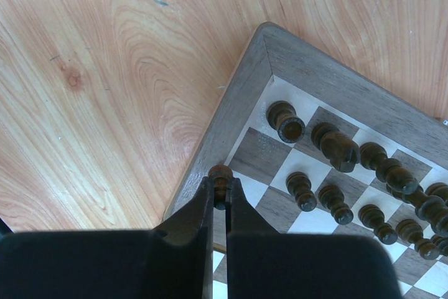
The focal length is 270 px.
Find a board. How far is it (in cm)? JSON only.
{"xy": [287, 71], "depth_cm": 14.9}
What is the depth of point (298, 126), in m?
0.129
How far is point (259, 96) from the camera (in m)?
0.154
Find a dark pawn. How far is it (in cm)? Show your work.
Position in the image: (369, 213)
Edge pixels: (362, 207), (395, 240)
Span in the image = √((395 − 362)² + (240 − 207)²) = 47 px
Actual span ≈ 2.9 cm
Depth = focal length × actual span ÷ span in the image = 270 × 2.9 ÷ 47 = 16.7 cm
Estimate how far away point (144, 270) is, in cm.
3.3
